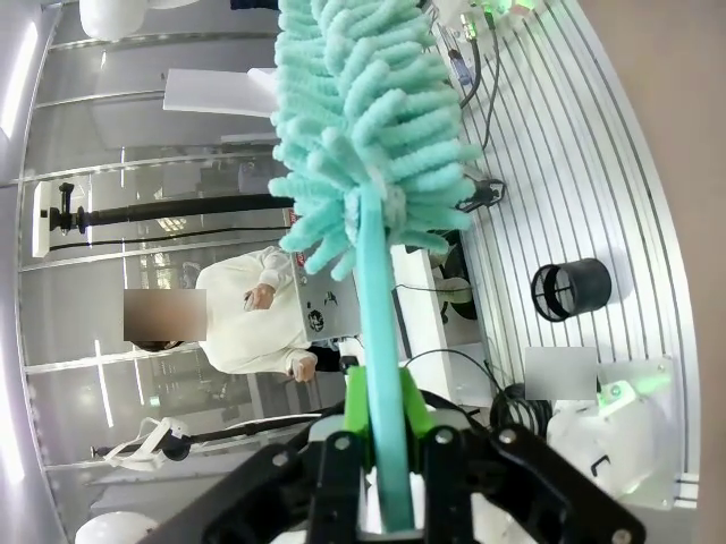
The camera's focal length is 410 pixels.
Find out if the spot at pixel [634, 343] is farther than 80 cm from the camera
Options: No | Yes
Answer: No
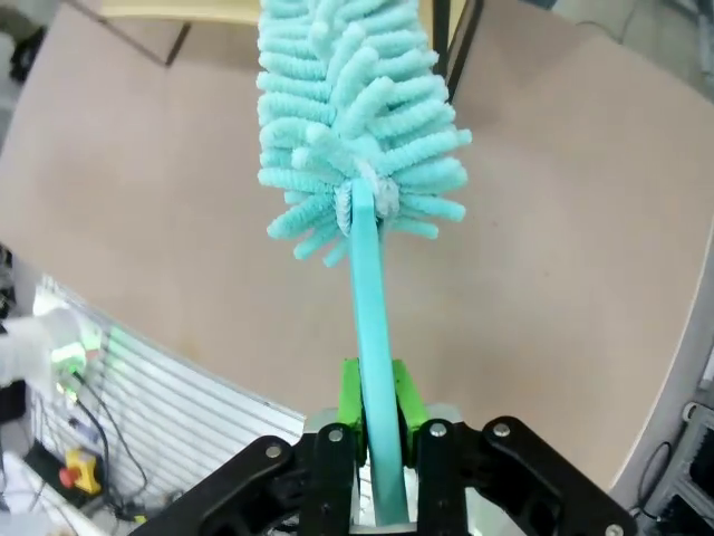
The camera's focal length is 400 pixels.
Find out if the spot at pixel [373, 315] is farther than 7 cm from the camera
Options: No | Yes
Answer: Yes
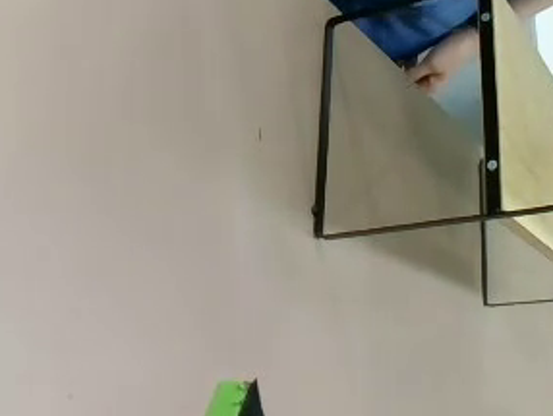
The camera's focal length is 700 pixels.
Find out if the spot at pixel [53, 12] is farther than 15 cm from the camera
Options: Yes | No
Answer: Yes
